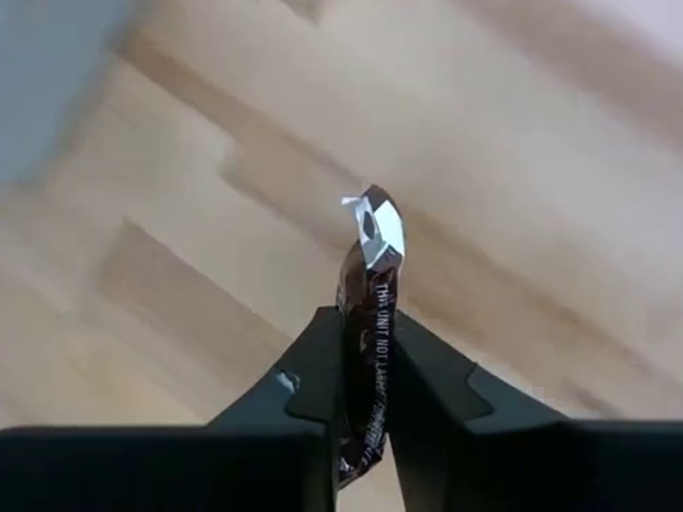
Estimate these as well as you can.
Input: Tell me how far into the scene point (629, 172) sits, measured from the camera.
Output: I'd say 13.5 centimeters.
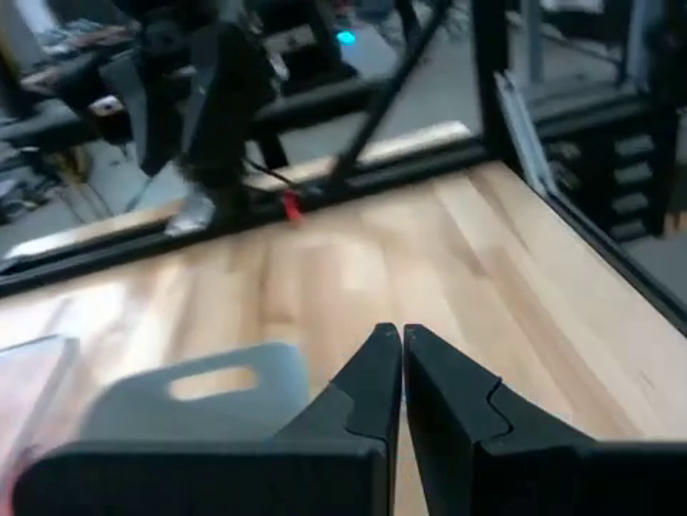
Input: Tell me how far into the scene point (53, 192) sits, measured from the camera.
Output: I'd say 414.3 centimeters.
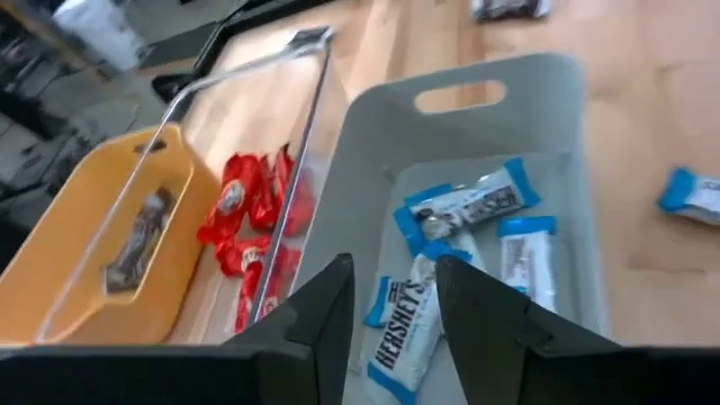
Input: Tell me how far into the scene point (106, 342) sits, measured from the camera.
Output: I'd say 25.2 centimeters.
